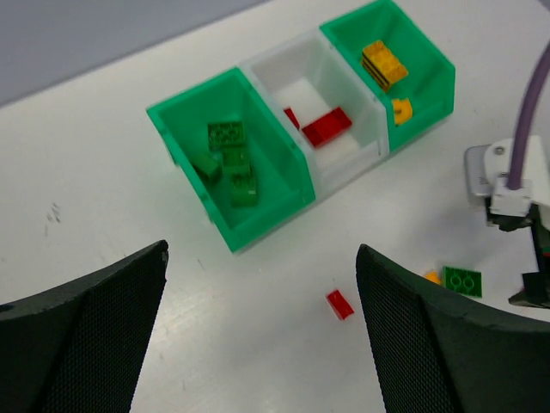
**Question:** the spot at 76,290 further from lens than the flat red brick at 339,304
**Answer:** no

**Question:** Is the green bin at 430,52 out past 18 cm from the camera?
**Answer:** yes

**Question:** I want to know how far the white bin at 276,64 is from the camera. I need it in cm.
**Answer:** From where the picture was taken, the white bin at 276,64 is about 42.6 cm away.

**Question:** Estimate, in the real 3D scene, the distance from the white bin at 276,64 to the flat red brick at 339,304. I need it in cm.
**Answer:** The 3D distance between the white bin at 276,64 and the flat red brick at 339,304 comes to 30.6 cm.

